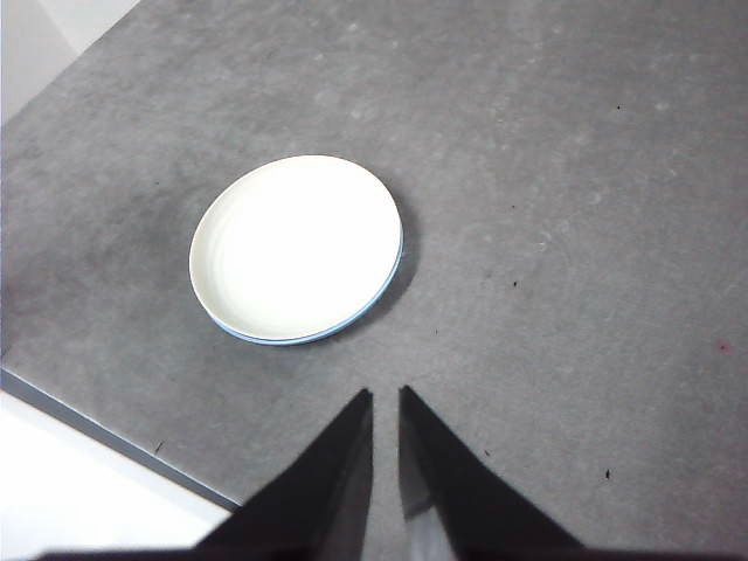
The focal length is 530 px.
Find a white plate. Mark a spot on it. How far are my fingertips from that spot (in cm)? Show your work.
Where the fingertips would meet: at (387, 405), depth: about 12.3 cm
White plate: at (295, 251), depth: about 50.8 cm
Ahead = object depth - fingertip depth = 50.8 - 12.3 = 38.5 cm
Right of the fingertips: about -8.6 cm
Down from the fingertips: about -5.6 cm
Distance = sqrt(ahead^2 + right^2 + down^2) = sqrt(38.5^2 + (-8.6)^2 + (-5.6)^2) = 39.8 cm
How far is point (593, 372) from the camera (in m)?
0.402
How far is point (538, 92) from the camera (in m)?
0.581
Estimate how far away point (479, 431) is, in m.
0.394
